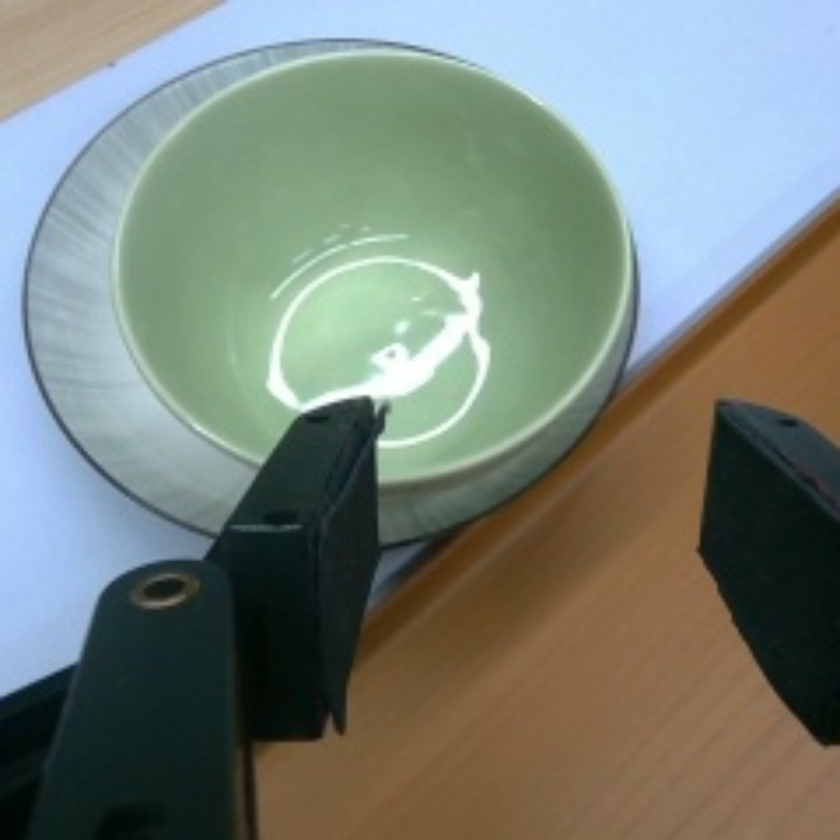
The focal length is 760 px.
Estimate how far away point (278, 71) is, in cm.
20.1
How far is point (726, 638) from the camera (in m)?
0.216
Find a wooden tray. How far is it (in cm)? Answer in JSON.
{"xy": [568, 712], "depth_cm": 20.6}
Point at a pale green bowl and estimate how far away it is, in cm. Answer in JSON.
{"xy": [372, 250], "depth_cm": 25.5}
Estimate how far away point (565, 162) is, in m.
0.211
